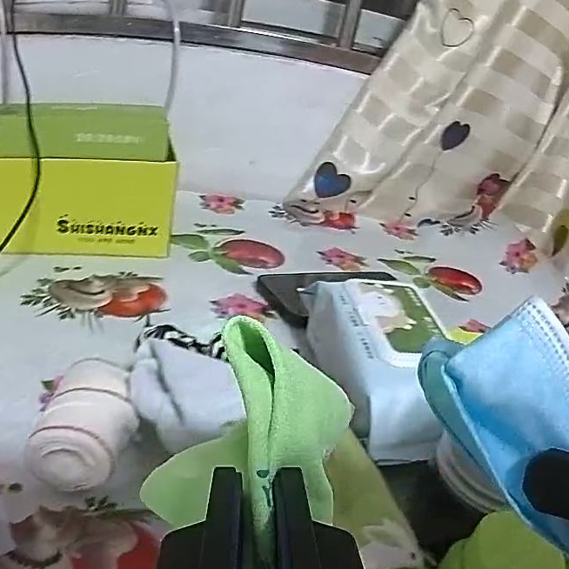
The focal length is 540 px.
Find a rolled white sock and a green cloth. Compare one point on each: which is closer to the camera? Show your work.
Rolled white sock: at (81, 435), depth ≈ 24.5 cm
Green cloth: at (277, 400), depth ≈ 12.1 cm
Depths: 12.1 < 24.5
Closer to the camera: green cloth
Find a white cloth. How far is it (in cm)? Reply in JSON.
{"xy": [181, 391], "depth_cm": 25.5}
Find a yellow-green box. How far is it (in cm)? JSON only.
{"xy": [44, 204], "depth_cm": 44.8}
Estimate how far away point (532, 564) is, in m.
0.200
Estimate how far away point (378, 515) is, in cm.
24.5
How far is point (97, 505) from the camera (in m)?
0.263
